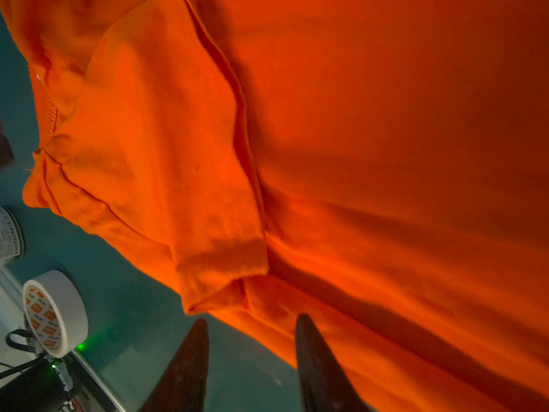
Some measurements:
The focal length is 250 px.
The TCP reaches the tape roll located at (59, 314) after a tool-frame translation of 7.8 in to the left, 5.6 in down and 4.9 in forward.
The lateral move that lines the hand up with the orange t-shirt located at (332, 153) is 1.7 in to the right.
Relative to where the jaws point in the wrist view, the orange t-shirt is 2.0 in up.
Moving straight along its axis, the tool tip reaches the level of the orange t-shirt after 2.0 in.
